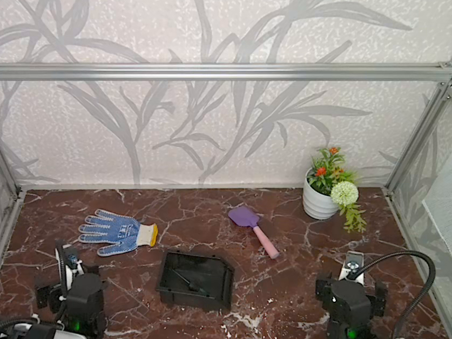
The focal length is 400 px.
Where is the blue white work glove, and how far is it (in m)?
(120, 234), 1.117 m
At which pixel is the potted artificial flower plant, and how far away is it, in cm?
(332, 189), 103.8 cm
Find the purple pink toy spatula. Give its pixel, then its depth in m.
(241, 214), 1.169 m
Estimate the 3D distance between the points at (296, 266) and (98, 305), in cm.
55.7
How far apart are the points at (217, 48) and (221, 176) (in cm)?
41.1
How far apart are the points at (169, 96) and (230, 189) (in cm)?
36.2
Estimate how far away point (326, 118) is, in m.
1.097
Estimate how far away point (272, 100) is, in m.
1.057
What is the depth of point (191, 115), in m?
1.090
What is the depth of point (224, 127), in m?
1.123
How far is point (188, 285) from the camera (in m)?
0.999
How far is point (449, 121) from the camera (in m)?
1.025
